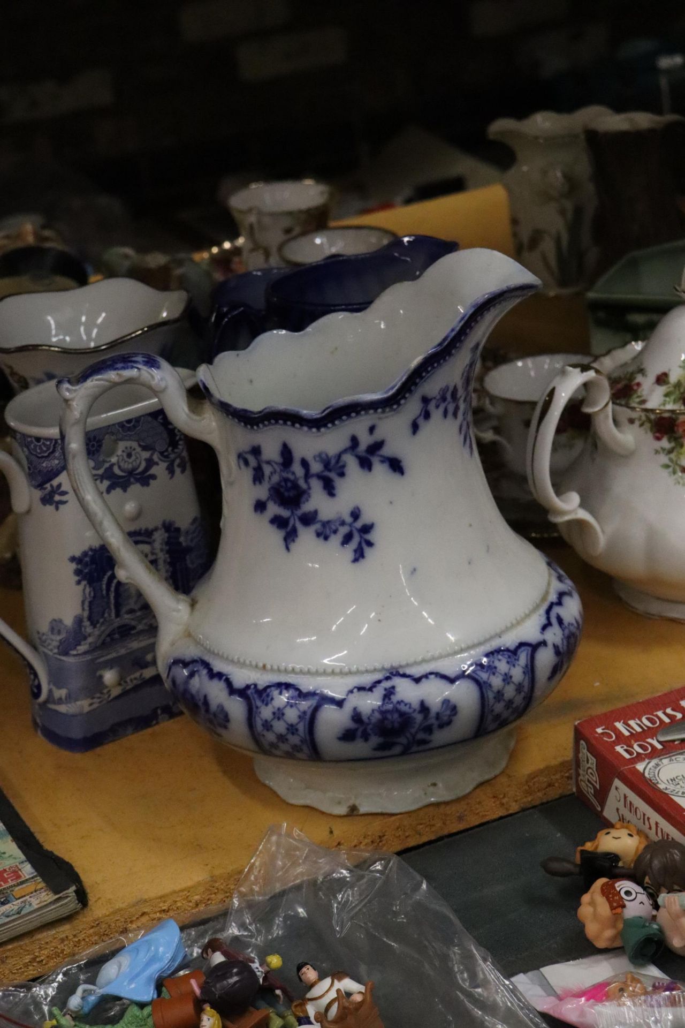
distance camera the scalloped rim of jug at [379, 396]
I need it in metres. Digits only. 1.033
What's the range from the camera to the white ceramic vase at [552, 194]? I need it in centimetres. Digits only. 162.9
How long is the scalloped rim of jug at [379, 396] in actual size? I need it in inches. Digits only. 6.8
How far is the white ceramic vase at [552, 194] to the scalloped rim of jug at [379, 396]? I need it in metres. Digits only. 0.646
